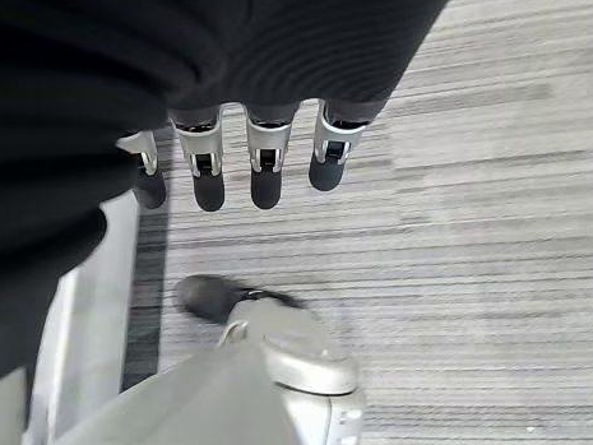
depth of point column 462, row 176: 65.2 centimeters
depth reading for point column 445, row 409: 61.2 centimeters
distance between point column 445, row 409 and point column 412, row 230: 25.6 centimeters
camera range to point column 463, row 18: 69.1 centimeters
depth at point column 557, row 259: 62.6 centimeters
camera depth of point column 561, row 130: 65.1 centimeters
